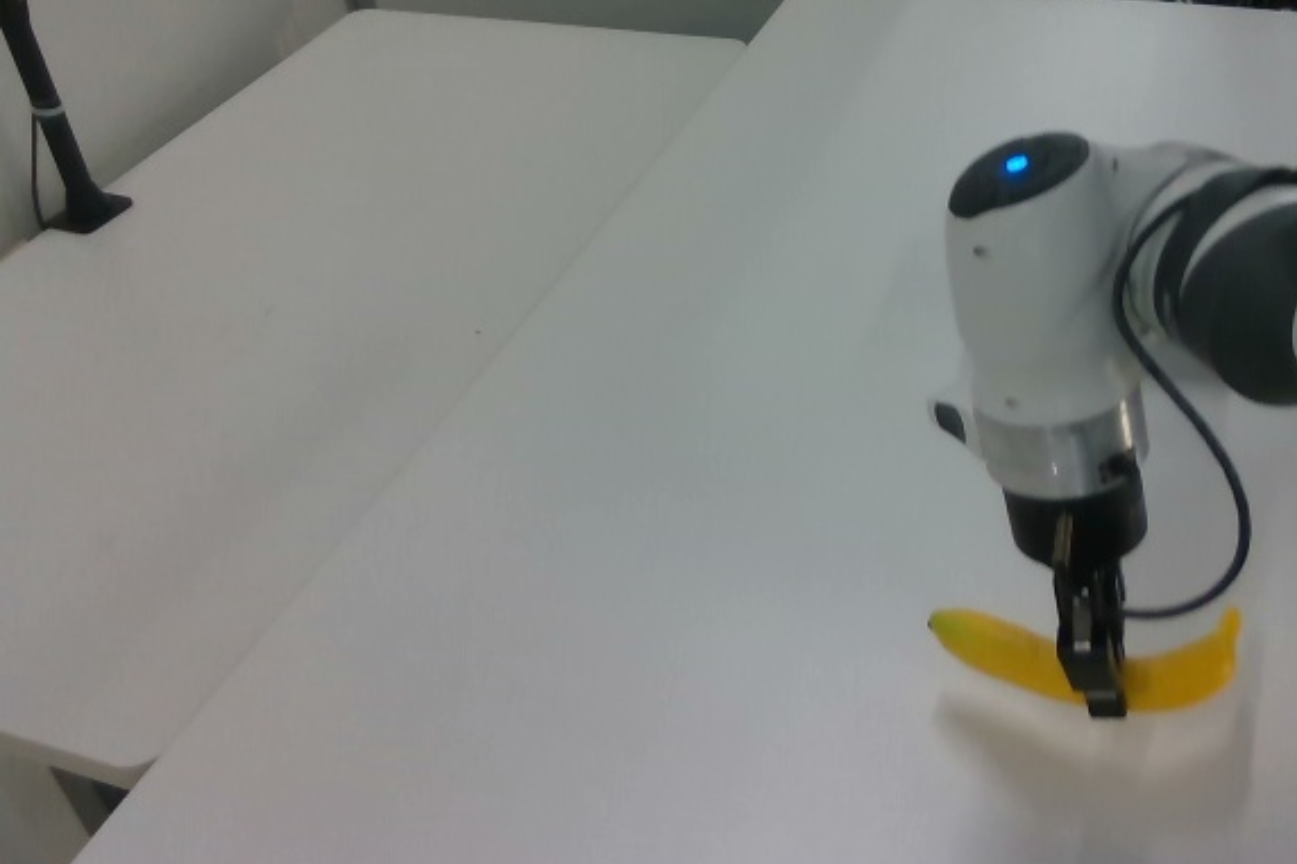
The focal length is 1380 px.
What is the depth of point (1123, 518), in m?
0.740
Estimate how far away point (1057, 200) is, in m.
0.648
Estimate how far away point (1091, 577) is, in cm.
75.1
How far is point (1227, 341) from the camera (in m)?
0.627
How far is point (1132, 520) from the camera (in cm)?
74.4
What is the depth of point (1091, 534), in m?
0.737
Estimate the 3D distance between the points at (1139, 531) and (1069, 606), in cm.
5.6
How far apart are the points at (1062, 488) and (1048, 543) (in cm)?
4.4
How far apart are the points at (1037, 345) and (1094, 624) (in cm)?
18.6
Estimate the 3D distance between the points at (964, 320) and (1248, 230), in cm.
14.3
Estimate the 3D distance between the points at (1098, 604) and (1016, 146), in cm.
25.7
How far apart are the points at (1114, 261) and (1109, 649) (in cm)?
24.4
